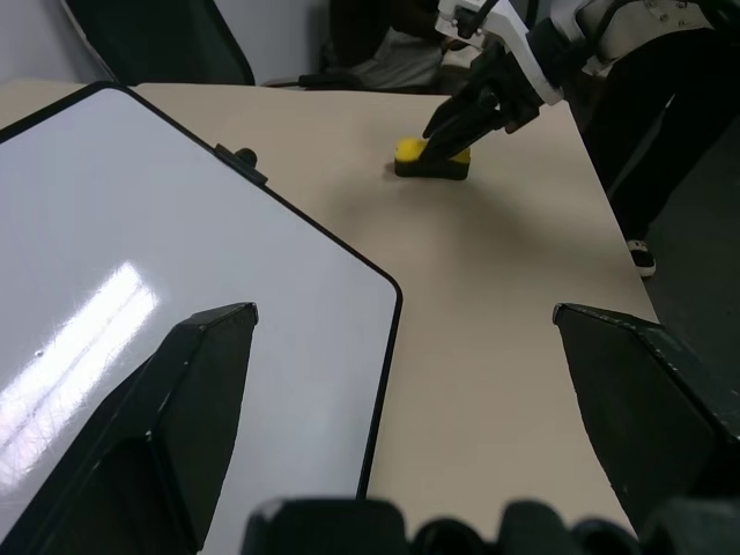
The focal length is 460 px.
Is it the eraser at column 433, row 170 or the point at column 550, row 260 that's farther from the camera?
The eraser at column 433, row 170

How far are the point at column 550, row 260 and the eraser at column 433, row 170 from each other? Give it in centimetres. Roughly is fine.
14 centimetres

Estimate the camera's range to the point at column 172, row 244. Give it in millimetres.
202 millimetres

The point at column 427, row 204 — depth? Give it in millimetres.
383 millimetres

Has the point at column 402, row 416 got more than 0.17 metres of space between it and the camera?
Yes

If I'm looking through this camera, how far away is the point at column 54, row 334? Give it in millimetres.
153 millimetres

